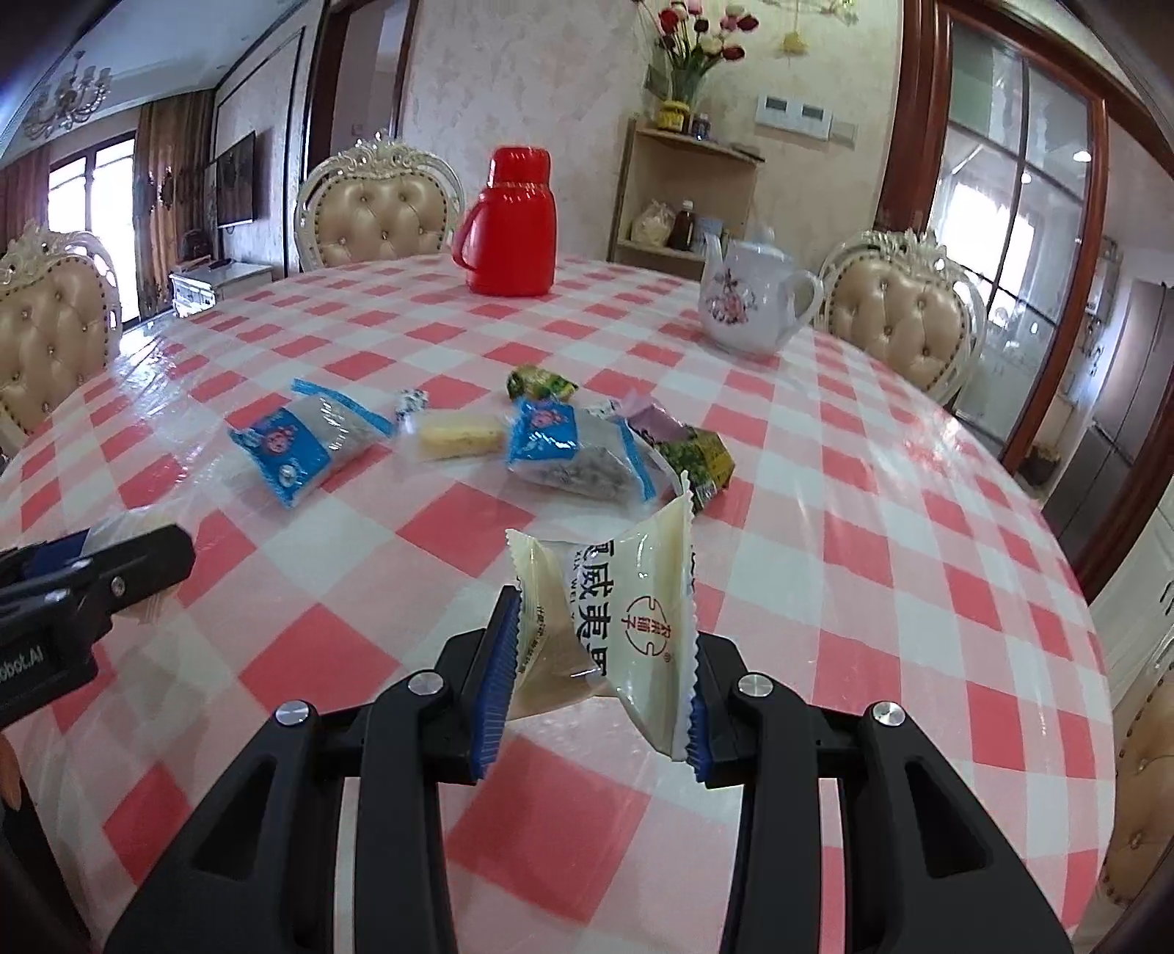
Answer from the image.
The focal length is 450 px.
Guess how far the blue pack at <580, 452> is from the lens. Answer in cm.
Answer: 24.6 cm
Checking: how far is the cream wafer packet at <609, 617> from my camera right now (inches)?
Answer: 3.6 in
